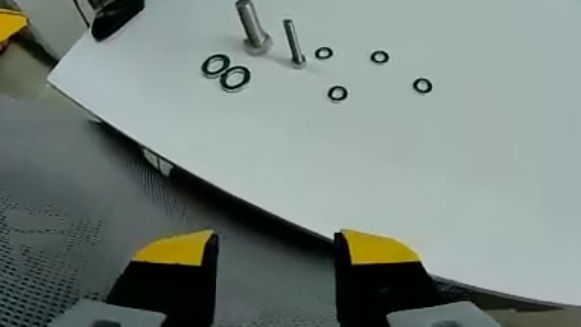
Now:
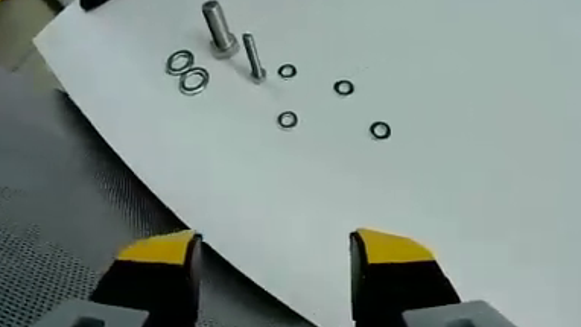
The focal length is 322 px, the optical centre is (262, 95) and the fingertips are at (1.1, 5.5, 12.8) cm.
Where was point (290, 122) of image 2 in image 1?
[340, 95]
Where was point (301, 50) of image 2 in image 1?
[332, 33]
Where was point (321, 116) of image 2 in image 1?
[366, 85]
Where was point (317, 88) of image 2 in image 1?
[355, 62]
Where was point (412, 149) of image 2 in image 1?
[452, 98]
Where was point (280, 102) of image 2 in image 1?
[326, 80]
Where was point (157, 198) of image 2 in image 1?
[224, 193]
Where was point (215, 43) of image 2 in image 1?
[249, 41]
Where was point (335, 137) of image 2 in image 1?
[383, 101]
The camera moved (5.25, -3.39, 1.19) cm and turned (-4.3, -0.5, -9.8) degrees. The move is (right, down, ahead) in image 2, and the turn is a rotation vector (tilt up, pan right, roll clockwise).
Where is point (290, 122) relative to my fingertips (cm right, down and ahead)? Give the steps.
Match in image 1: (340, 95)
Lens distortion: small
Without the rotation = (340, 95) rotated by (4.3, 0.5, 9.8) degrees = (344, 84)
Shift in x = 344 - 290 = 54 px
Pixels from centre = 344 - 262 = 82 px
Depth = (focal length * move right - pixels from centre * move ahead) / shift = (322 * 5.25 - 82 * 1.19) / 54 = (1690.5 - 97.58) / 54 = 1592.92 / 54 = 29.5 cm
Right of the camera = (x - centre x) * depth / focal length = (290 - 262) * 29.5 / 322 = 2.6 cm
Down from the camera = (y - centre y) * depth / focal length = (122 - 95) * 29.5 / 322 = 2.5 cm
From the fingertips = (right, down, depth) - fingertips = (2.6, 2.5, 29.5) - (1.1, 5.5, 12.8) = (1.5, -3.0, 16.7) cm
Between the fingers? no
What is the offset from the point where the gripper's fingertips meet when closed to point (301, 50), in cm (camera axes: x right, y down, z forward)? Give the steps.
Match in image 1: (332, 33)
Lens distortion: small
Without the rotation = (332, 33) rotated by (4.3, 0.5, 9.8) degrees = (348, 21)
Shift in x = 348 - 301 = 47 px
Pixels from centre = 348 - 262 = 86 px
Depth = (focal length * move right - pixels from centre * move ahead) / shift = (322 * 5.25 - 86 * 1.19) / 47 = (1690.5 - 102.34) / 47 = 1588.16 / 47 = 33.8 cm
Right of the camera = (x - centre x) * depth / focal length = (301 - 262) * 33.8 / 322 = 4.1 cm
Down from the camera = (y - centre y) * depth / focal length = (50 - 95) * 33.8 / 322 = -4.7 cm
From the fingertips = (right, down, depth) - fingertips = (4.1, -4.7, 33.8) - (1.1, 5.5, 12.8) = (3.0, -10.2, 21.0) cm
Between the fingers? no
